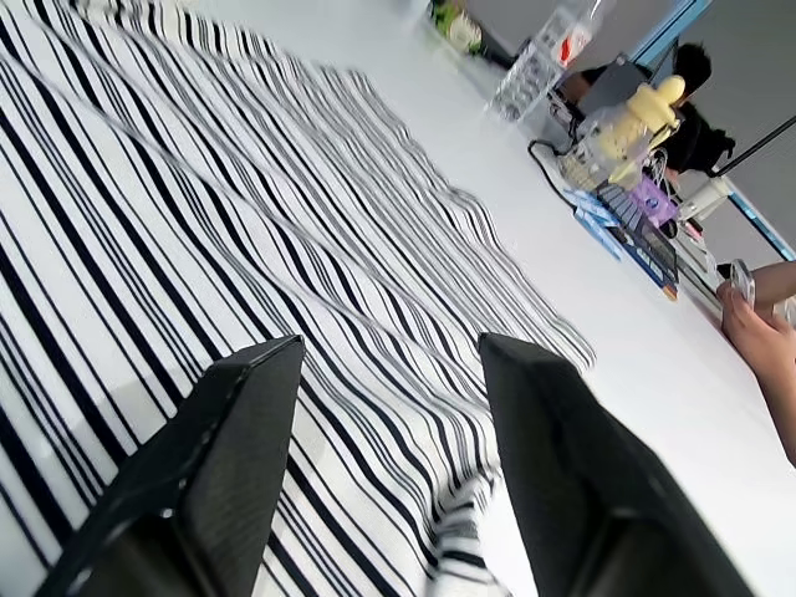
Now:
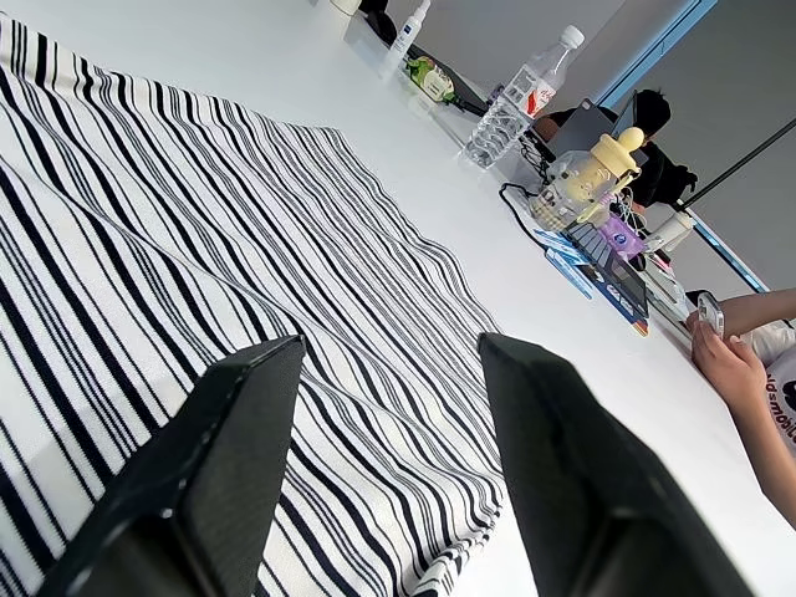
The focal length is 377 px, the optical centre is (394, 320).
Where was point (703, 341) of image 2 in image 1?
[733, 309]
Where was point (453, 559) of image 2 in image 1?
[487, 480]
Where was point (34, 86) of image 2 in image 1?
[68, 9]
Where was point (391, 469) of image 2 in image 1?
[426, 396]
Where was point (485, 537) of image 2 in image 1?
hidden
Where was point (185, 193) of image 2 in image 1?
[218, 124]
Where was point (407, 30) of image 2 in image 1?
out of view
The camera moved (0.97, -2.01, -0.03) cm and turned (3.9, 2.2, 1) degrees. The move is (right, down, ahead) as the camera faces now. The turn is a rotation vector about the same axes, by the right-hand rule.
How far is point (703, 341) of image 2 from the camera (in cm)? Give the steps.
Same point in image 1: (733, 309)
Lens distortion: small
Without the rotation = (733, 309) rotated by (-3.9, -2.2, -1) degrees = (708, 329)
Disparity in y = 329 − 341 = -12 px
Pixels from centre = 329 − 320 = 9 px
Depth = (focal length × move down − pixels from centre × move ahead) / disparity = (377 × (-2.01) − 9 × (-0.03)) / (-12) = (-757.77 − (-0.27)) / (-12) = -757.5 / (-12) = 63.1 cm
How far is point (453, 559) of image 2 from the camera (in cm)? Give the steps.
Same point in image 1: (487, 480)
Lens distortion: small
Without the rotation = (487, 480) rotated by (-3.9, -2.2, -1) degrees = (478, 508)
Disparity in y = 508 − 559 = -51 px
Pixels from centre = 508 − 320 = 188 px
Depth = (focal length × move down − pixels from centre × move ahead) / disparity = (377 × (-2.01) − 188 × (-0.03)) / (-51) = (-757.77 − (-5.64)) / (-51) = -752.13 / (-51) = 14.7 cm
